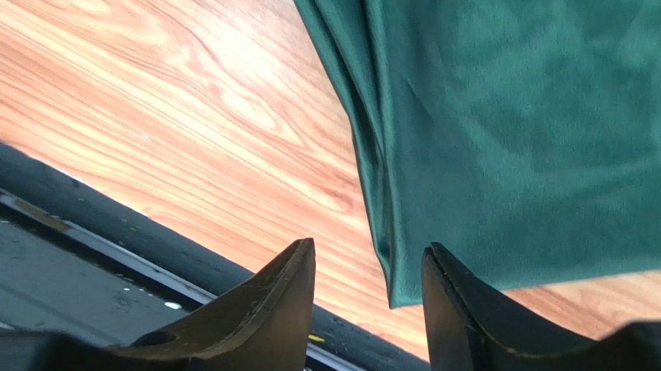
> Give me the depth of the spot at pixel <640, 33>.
17.0 centimetres
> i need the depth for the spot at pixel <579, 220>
19.9 centimetres
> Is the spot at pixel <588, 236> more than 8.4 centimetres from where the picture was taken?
yes
